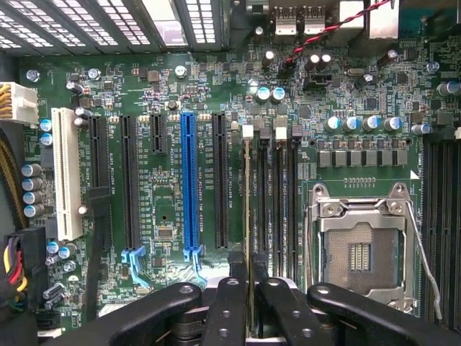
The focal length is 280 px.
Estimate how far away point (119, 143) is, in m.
0.194
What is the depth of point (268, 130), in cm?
17.5
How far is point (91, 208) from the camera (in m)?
0.171
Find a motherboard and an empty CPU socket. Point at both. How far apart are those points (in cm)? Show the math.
Motherboard: at (166, 94), depth ≈ 19.3 cm
Empty CPU socket: at (360, 246), depth ≈ 19.6 cm
Offset across the image ≈ 16.9 cm
Depth offset = 19.6 − 19.3 = 0.3 cm
Straight-line distance = √(offset across the image² + depth offset²) = √(16.9² + 0.3²) = 16.9 cm
